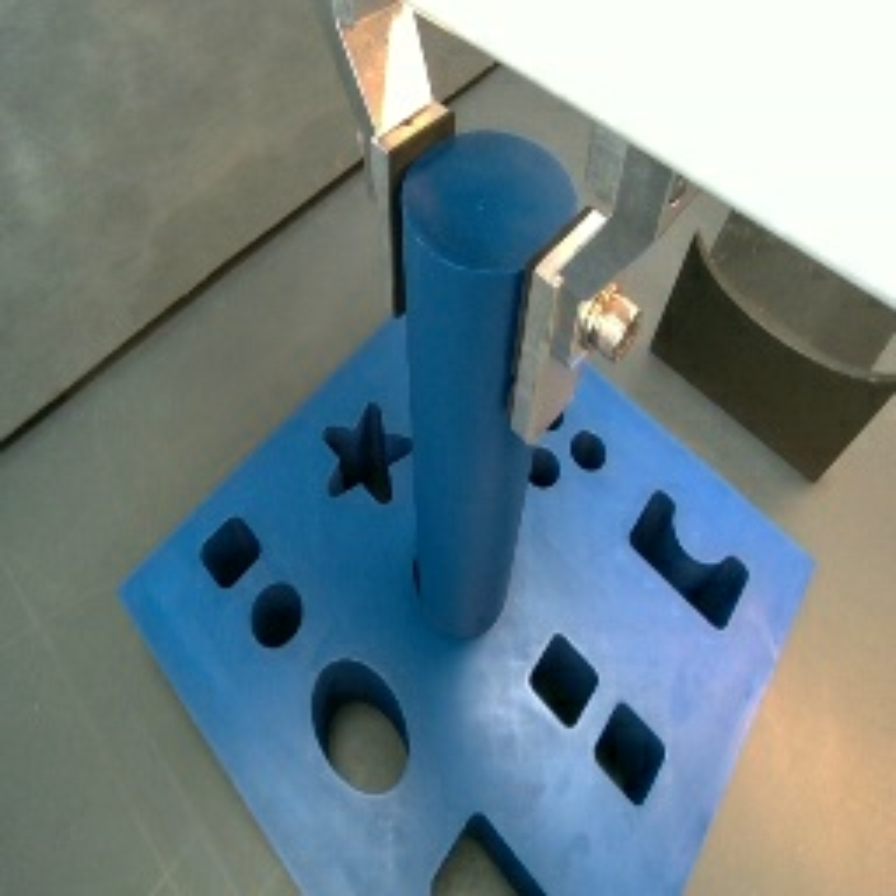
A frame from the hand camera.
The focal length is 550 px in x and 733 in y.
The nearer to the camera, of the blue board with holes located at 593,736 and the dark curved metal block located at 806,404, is the blue board with holes.
